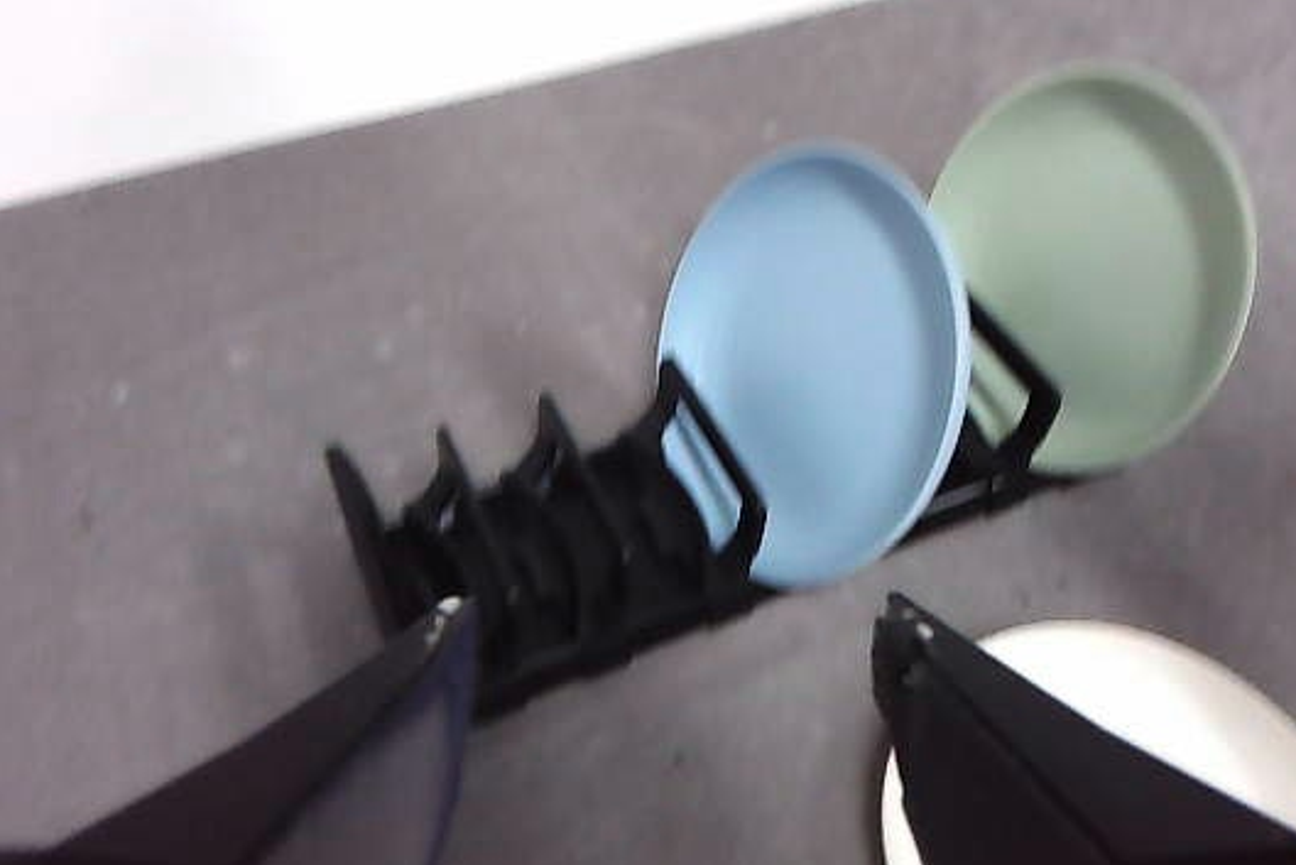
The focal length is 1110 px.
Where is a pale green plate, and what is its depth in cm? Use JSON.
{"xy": [1101, 263], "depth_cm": 57.1}
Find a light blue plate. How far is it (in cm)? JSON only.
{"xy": [819, 368], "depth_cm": 54.1}
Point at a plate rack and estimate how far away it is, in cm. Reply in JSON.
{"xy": [589, 542], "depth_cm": 55.2}
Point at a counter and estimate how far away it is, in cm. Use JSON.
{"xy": [123, 412], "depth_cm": 62.3}
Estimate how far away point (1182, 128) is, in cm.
52.5
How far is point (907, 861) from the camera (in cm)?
46.6
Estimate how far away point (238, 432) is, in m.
0.617
